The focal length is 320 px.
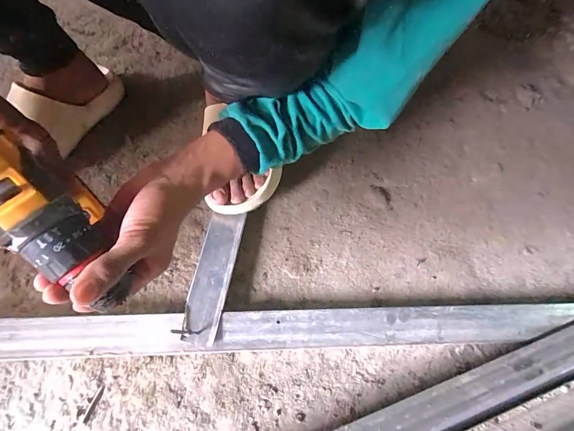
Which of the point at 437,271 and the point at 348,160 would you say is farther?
the point at 348,160

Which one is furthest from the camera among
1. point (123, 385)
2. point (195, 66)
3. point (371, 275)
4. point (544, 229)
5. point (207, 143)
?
point (195, 66)

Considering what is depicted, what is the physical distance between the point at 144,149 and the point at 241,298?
29.7 cm

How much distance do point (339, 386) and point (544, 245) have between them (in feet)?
1.298

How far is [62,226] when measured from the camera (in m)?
0.228

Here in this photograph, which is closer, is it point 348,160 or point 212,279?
point 212,279

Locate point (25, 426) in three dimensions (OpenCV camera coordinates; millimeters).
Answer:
(-290, 233, 347)

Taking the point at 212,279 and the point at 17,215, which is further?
the point at 212,279

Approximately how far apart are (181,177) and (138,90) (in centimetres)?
40.2

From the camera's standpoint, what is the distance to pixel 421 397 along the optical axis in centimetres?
36.4

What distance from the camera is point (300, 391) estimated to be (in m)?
0.386

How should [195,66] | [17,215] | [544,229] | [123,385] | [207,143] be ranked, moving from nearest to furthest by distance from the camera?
[17,215] < [207,143] < [123,385] < [544,229] < [195,66]

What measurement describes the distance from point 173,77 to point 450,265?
0.570 m

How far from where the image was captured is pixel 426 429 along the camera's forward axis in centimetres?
33.6

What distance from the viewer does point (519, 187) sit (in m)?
0.597

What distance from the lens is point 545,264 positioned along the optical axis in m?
0.499

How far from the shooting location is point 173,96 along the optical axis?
57.3cm

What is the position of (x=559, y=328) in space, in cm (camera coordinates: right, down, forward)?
(34.8, 14.5, 42.8)

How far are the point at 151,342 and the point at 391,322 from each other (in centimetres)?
29.6

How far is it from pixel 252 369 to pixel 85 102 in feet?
1.557

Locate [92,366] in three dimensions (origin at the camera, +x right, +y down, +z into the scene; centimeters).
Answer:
(-23.2, 18.1, 37.8)

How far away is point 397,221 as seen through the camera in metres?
0.508

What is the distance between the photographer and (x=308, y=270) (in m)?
0.459
